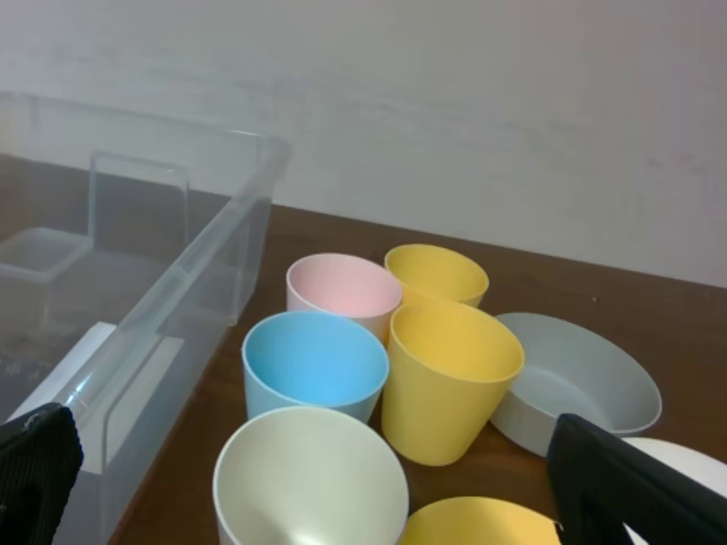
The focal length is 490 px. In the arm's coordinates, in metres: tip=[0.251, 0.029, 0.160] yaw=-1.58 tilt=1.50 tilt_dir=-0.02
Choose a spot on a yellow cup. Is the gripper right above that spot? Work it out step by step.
Yellow cup: pixel (453, 347)
Where the gripper would land: below the image
Offset right in the image ≈ 0.104 m
Offset up in the image ≈ 0.193 m
Image right, in the arm's axes = (cos(yaw), sin(yaw)) = (cos(-1.58), sin(-1.58)) = (-0.009, -1.000)
Image up, in the arm's axes = (-sin(yaw), cos(yaw)) = (1.000, -0.009)
Move = offset right * image right + offset up * image up = 0.104 * (-0.009, -1.000) + 0.193 * (1.000, -0.009) = (0.192, -0.106) m
Target = tip + move = (0.251, 0.029) + (0.192, -0.106) = (0.443, -0.077) m
Length of the move = sqrt(0.192^2 + (-0.106)^2) = 0.219 m
Lined up (within 0.02 m)? 0.219 >= 0.02, so no
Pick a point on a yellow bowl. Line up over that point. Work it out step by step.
Yellow bowl: pixel (464, 521)
Where the gripper would land: below the image
Offset right in the image ≈ 0.084 m
Offset up in the image ≈ 0.080 m
Image right, in the arm's axes = (cos(yaw), sin(yaw)) = (cos(-1.58), sin(-1.58)) = (-0.009, -1.000)
Image up, in the arm's axes = (-sin(yaw), cos(yaw)) = (1.000, -0.009)
Move = offset right * image right + offset up * image up = 0.084 * (-0.009, -1.000) + 0.080 * (1.000, -0.009) = (0.079, -0.085) m
Target = tip + move = (0.251, 0.029) + (0.079, -0.085) = (0.330, -0.056) m
Length of the move = sqrt(0.079^2 + (-0.085)^2) = 0.116 m
Lined up before the move (within 0.02 m)? 0.116 >= 0.02, so no
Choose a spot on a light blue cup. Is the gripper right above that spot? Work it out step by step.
Light blue cup: pixel (315, 358)
Where the gripper would land: below the image
Offset right in the image ≈ 0.012 m
Offset up in the image ≈ 0.169 m
Image right, in the arm's axes = (cos(yaw), sin(yaw)) = (cos(-1.58), sin(-1.58)) = (-0.009, -1.000)
Image up, in the arm's axes = (-sin(yaw), cos(yaw)) = (1.000, -0.009)
Move = offset right * image right + offset up * image up = 0.012 * (-0.009, -1.000) + 0.169 * (1.000, -0.009) = (0.169, -0.014) m
Target = tip + move = (0.251, 0.029) + (0.169, -0.014) = (0.420, 0.015) m
Length of the move = sqrt(0.169^2 + (-0.014)^2) = 0.170 m
Lined up (within 0.02 m)? 0.170 >= 0.02, so no
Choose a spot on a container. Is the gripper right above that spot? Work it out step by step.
Container: pixel (46, 247)
Where the gripper would land: below the image
Offset right in the image ≈ -0.238 m
Offset up in the image ≈ 0.349 m
Image right, in the arm's axes = (cos(yaw), sin(yaw)) = (cos(-1.58), sin(-1.58)) = (-0.009, -1.000)
Image up, in the arm's axes = (-sin(yaw), cos(yaw)) = (1.000, -0.009)
Move = offset right * image right + offset up * image up = -0.238 * (-0.009, -1.000) + 0.349 * (1.000, -0.009) = (0.351, 0.235) m
Target = tip + move = (0.251, 0.029) + (0.351, 0.235) = (0.602, 0.264) m
Length of the move = sqrt(0.351^2 + 0.235^2) = 0.422 m
Lined up (within 0.02 m)? 0.422 >= 0.02, so no
